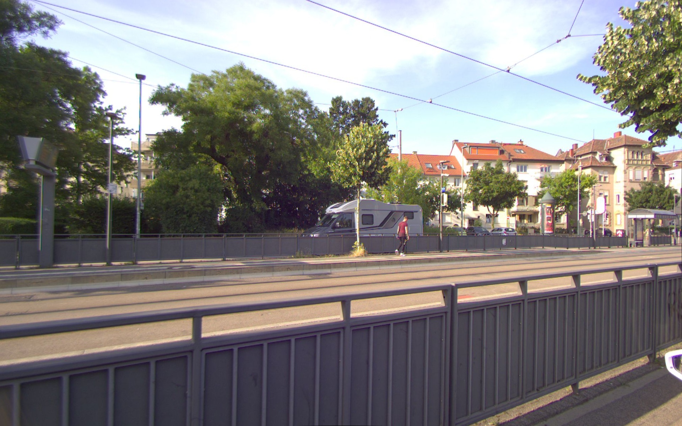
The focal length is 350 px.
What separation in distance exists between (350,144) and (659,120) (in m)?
9.97

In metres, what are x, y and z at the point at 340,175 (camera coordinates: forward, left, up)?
(15.09, 0.15, 1.65)

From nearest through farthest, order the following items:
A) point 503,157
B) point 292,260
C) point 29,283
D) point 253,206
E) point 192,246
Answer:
point 29,283 → point 292,260 → point 192,246 → point 253,206 → point 503,157

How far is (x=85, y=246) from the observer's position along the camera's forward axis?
1080cm

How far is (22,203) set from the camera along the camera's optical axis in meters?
25.2

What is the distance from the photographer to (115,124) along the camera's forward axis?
3335 centimetres

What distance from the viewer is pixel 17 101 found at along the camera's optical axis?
618 inches

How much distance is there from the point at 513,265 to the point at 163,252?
505 inches

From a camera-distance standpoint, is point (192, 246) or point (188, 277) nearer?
point (188, 277)

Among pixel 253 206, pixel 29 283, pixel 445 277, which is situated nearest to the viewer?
pixel 29 283

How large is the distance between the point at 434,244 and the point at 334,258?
787 cm

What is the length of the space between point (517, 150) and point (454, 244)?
53.7 m

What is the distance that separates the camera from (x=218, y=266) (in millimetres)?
10064

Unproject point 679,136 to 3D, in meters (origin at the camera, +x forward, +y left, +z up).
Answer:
(6.04, -5.81, 1.31)

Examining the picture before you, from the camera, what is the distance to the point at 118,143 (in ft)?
114

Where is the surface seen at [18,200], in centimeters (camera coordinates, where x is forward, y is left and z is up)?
(2493, 2318, 106)

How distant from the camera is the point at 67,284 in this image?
827 centimetres

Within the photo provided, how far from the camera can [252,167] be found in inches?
902

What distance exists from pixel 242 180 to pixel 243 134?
2989mm

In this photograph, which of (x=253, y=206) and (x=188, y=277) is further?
(x=253, y=206)

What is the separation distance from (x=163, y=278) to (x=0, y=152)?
15.3 meters

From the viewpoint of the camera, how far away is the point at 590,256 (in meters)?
17.9

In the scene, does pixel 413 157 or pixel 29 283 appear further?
pixel 413 157
